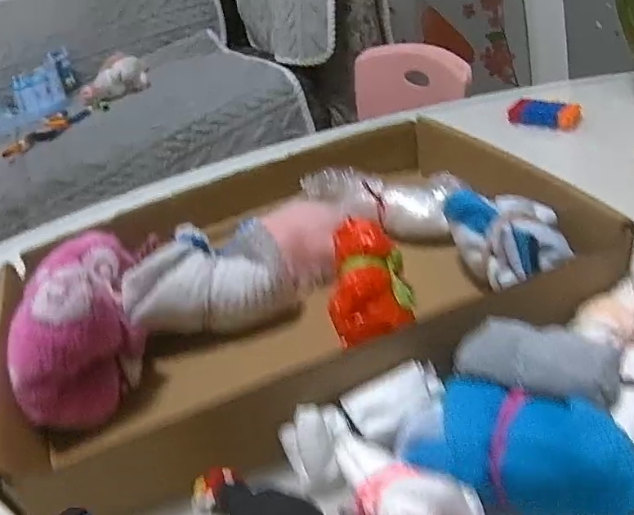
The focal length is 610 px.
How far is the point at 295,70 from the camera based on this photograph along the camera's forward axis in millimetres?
1218

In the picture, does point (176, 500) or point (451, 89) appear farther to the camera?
point (451, 89)

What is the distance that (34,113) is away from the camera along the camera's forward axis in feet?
4.463

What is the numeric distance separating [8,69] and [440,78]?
1.178 metres

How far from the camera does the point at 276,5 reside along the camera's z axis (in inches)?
46.71

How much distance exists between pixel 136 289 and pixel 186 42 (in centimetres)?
139.3

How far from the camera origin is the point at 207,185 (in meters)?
0.426

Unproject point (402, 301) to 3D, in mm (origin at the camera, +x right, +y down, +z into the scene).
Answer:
(41, 20, 292)

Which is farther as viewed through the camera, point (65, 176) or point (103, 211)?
point (65, 176)

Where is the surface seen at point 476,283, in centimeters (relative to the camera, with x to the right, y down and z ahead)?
(8.8, 1.2, 33.2)

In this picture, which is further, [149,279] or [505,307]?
[149,279]

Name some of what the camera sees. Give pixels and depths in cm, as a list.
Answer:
- grey sock (537, 356): 22.2 cm
- blue sock roll (530, 454): 18.0 cm
- white-grey sock roll (212, 298): 31.4 cm
- pink fluffy ball (301, 232): 35.1 cm

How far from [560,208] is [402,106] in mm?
681

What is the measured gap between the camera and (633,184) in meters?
0.425

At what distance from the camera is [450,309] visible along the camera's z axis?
0.248 metres

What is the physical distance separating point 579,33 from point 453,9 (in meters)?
0.318

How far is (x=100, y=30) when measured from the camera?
1502 millimetres

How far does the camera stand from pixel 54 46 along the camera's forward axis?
1477mm
